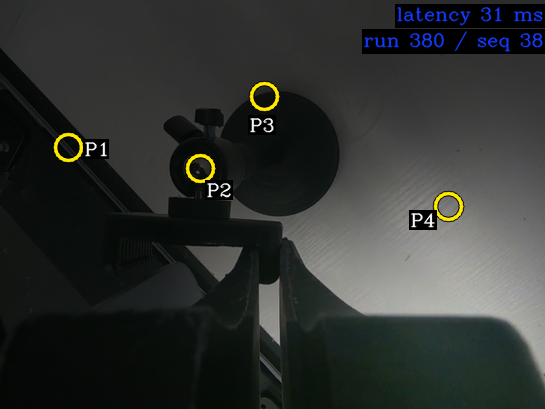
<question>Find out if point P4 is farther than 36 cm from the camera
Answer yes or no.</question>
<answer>no</answer>
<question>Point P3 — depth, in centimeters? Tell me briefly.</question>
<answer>30.0 cm from the camera.</answer>
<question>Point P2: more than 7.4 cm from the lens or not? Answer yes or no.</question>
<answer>yes</answer>
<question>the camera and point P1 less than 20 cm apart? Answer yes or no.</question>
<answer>no</answer>
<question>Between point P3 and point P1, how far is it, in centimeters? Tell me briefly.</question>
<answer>Roughly 24.8 cm.</answer>
